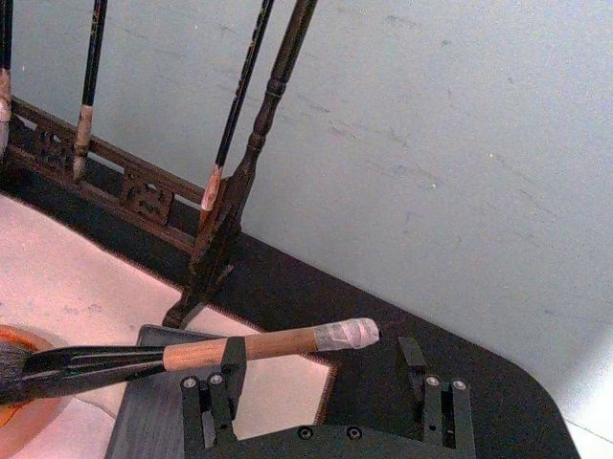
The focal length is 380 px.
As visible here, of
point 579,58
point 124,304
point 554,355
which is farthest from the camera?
point 554,355

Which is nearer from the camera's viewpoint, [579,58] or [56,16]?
[579,58]

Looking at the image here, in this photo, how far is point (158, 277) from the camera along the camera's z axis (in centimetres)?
35.3

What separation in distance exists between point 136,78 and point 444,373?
0.497 m

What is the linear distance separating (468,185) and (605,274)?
0.174 meters

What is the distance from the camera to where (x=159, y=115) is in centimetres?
47.5

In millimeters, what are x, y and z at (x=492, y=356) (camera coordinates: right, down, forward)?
(226, 152, 449)

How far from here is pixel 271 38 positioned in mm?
407

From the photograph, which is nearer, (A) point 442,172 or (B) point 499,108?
(B) point 499,108

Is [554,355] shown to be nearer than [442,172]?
No

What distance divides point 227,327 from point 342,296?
15.9cm

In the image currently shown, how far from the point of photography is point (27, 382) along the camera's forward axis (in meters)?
0.183

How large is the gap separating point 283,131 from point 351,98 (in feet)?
0.285

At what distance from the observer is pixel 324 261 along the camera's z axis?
0.484m

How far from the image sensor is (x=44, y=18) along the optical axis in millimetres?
472

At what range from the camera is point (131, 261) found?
35.9 centimetres

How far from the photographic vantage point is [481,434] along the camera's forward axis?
335 mm

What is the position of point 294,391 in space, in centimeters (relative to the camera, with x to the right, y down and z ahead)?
(-0.8, 12.9, 30.0)

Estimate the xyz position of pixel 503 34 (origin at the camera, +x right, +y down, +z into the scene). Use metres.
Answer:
(0.186, -0.183, 0.349)

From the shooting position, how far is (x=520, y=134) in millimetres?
374

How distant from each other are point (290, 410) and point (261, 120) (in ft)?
0.714

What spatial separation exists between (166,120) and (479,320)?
0.462 meters

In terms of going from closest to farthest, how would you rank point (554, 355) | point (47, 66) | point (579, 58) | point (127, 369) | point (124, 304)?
point (127, 369) → point (124, 304) → point (579, 58) → point (554, 355) → point (47, 66)
